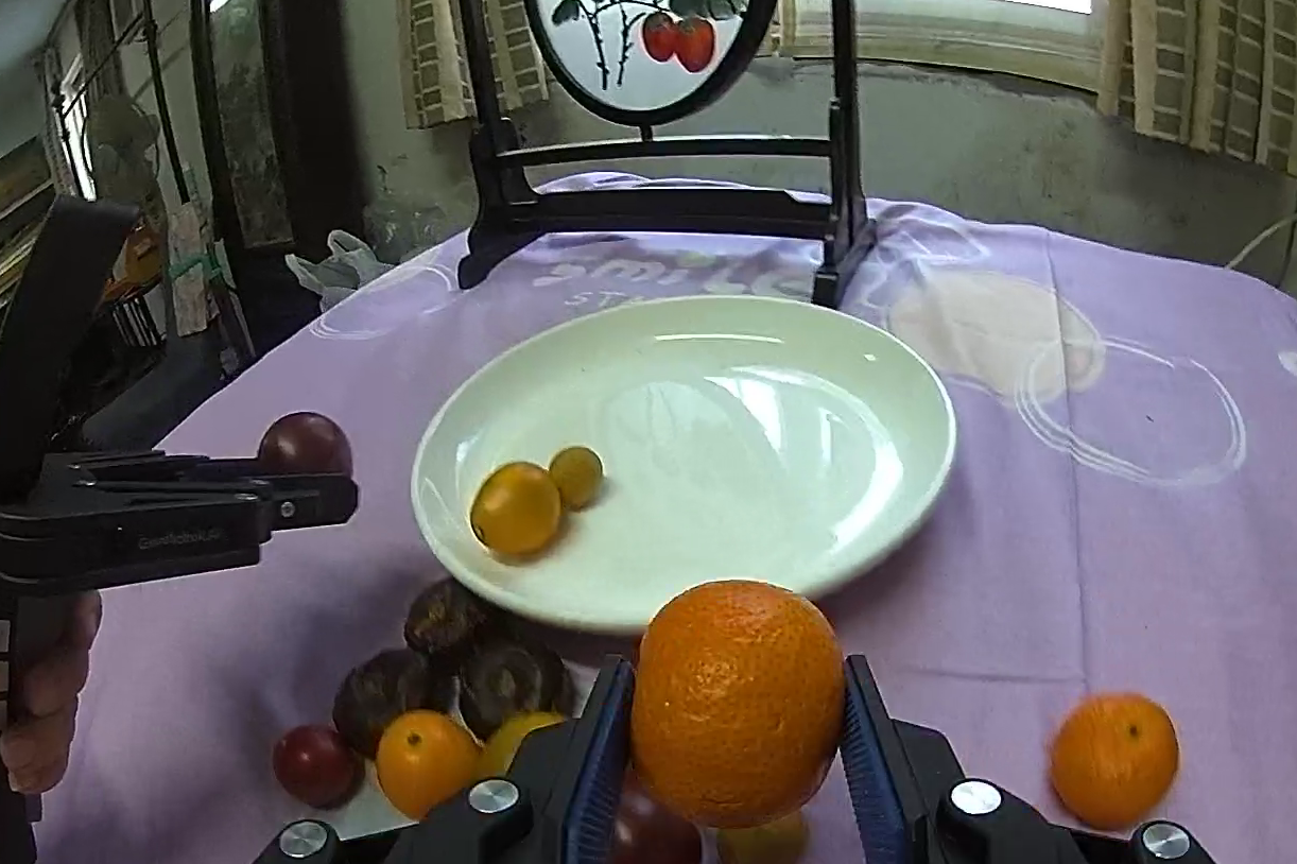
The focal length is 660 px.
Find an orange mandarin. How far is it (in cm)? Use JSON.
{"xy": [740, 705], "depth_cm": 9.5}
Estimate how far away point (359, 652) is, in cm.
24.5
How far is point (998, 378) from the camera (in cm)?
35.5
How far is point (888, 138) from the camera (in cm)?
94.7
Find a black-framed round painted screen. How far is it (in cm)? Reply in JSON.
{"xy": [655, 10], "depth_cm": 39.1}
